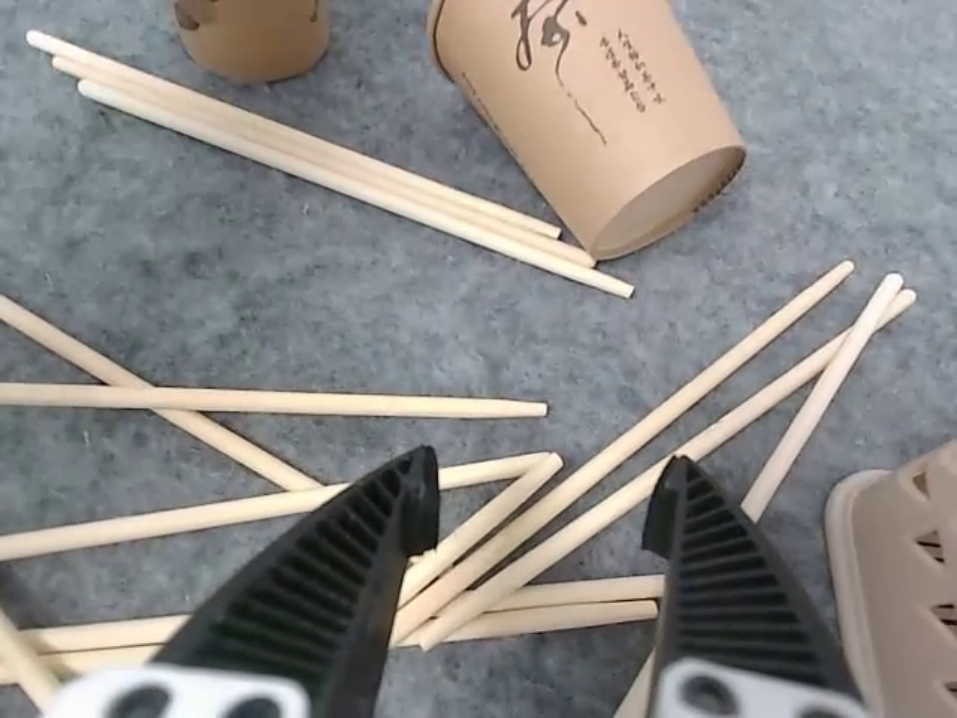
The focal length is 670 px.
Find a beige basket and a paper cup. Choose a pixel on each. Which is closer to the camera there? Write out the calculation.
Beige basket: at (891, 519), depth ≈ 16.2 cm
Paper cup: at (250, 41), depth ≈ 22.7 cm
Depths: 16.2 < 22.7
Closer: beige basket
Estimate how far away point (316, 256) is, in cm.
21.1
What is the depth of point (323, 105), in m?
0.240
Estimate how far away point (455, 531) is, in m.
0.171
